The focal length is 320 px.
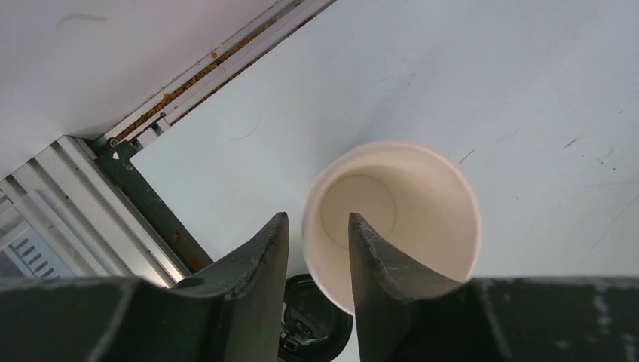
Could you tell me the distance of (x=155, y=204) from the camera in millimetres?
375

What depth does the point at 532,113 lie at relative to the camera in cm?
40.3

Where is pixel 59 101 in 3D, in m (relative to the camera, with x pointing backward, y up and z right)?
(-0.307, 0.077, -0.250)

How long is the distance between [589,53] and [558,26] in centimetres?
5.4

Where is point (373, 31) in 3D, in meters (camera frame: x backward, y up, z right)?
(-0.385, 0.180, 0.062)

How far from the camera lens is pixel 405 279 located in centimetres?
7.6

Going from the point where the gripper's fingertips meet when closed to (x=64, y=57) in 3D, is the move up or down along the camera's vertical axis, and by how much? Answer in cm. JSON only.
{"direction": "up", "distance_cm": 12.1}

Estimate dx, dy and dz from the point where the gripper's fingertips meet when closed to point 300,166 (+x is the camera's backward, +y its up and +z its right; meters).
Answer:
(-0.230, 0.036, -0.023)

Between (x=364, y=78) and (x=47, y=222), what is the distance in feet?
1.293

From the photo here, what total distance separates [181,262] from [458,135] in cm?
36.5

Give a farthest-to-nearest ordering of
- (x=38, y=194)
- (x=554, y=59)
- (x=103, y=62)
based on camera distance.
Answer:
1. (x=554, y=59)
2. (x=38, y=194)
3. (x=103, y=62)

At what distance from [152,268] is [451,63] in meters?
0.427

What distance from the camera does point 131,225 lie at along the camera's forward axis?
364 mm

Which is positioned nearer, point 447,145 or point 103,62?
point 103,62

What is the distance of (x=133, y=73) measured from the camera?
0.346 meters

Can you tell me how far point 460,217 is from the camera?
168mm

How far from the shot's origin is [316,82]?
14.96 inches

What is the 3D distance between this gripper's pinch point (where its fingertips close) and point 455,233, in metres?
0.077

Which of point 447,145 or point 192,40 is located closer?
point 192,40

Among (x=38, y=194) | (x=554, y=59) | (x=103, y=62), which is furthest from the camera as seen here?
(x=554, y=59)

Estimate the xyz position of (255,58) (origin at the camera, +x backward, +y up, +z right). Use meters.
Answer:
(-0.392, 0.150, -0.080)

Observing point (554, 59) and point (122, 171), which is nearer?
point (122, 171)

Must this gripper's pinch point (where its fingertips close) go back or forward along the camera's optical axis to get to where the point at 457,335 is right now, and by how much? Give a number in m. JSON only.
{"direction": "back", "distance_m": 0.114}

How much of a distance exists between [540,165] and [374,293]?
43.6cm

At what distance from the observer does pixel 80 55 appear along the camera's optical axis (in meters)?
0.275

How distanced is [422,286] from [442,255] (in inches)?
4.57

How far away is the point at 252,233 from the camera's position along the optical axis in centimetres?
37.6
